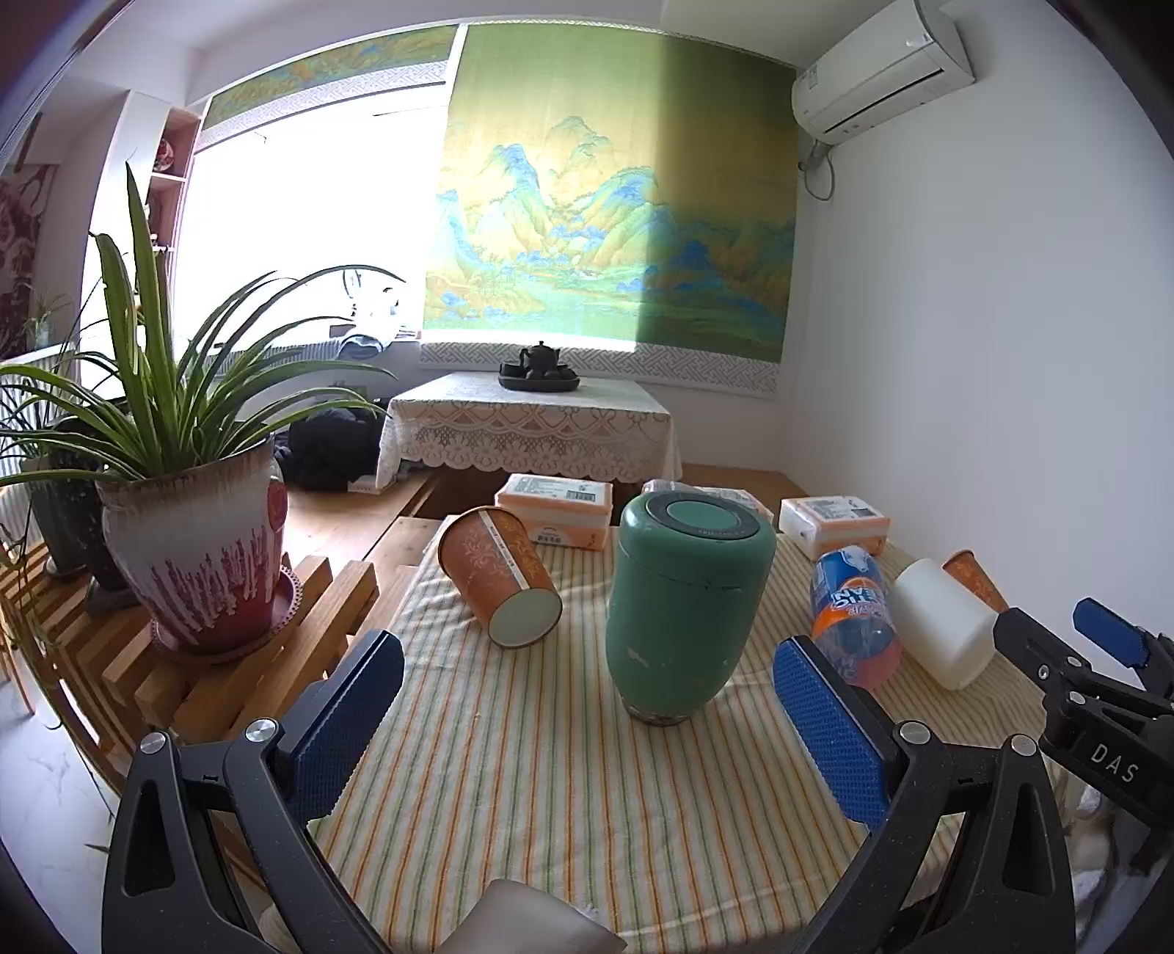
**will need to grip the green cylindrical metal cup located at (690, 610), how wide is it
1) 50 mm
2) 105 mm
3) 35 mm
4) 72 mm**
4

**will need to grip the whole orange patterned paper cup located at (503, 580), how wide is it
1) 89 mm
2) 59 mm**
2

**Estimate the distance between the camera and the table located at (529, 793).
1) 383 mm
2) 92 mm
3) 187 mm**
3

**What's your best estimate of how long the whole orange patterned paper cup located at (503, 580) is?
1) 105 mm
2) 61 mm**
1

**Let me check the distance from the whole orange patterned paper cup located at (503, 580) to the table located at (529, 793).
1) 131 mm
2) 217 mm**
1

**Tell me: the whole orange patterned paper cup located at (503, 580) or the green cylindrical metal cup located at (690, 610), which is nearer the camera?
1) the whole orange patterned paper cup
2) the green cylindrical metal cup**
2

